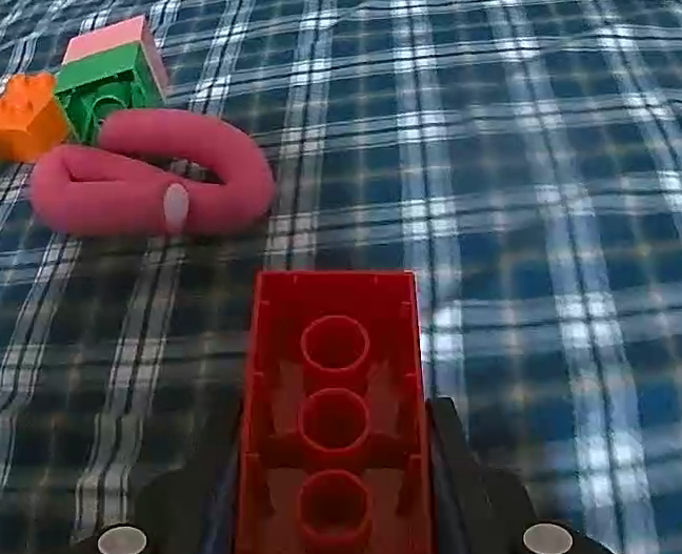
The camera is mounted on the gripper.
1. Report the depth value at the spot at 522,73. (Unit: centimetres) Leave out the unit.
21
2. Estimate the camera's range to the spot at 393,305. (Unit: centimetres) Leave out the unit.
13
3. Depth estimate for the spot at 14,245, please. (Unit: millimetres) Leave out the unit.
201
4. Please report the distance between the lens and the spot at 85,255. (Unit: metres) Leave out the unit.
0.19
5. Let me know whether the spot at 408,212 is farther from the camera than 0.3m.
Nope
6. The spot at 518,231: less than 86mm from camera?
Nope
